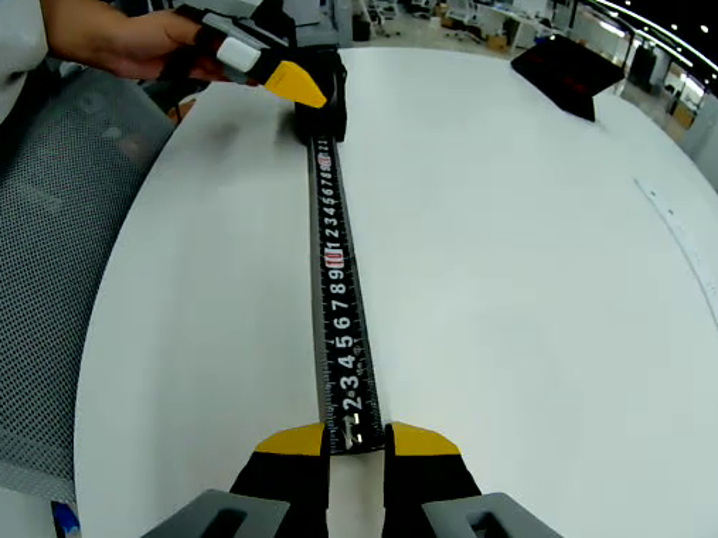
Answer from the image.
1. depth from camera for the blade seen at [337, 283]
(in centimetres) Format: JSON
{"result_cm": 16.2}
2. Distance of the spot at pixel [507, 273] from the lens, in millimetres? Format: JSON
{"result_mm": 174}
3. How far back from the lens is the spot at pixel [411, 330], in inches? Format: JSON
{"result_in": 6.1}
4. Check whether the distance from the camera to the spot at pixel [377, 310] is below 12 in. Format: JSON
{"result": true}
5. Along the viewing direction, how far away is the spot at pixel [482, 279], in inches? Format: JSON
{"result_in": 6.8}
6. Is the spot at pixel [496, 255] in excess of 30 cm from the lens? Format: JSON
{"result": false}
